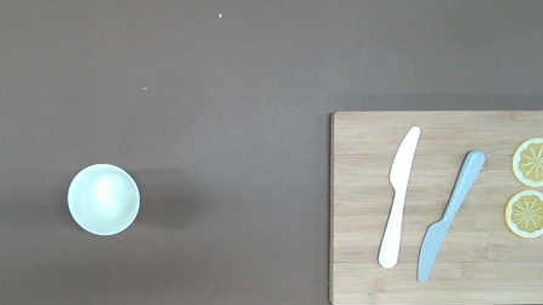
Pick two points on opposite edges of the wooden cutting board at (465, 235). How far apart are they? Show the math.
Actual span ≈ 23.4 cm
Edge pixels: (465, 111), (465, 303)
Span in the image = 303 - 111 = 192 px
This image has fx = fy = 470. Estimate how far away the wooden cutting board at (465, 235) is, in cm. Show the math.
Depth = focal length · actual span / span in the image = 470 · 23.4 / 192 = 57.3 cm
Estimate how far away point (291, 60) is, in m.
0.57
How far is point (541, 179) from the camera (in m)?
0.56
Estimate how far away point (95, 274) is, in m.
0.58
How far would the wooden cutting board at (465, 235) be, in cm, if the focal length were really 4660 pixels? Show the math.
Depth = focal length · actual span / span in the image = 4660 · 23.4 / 192 = 567.9 cm
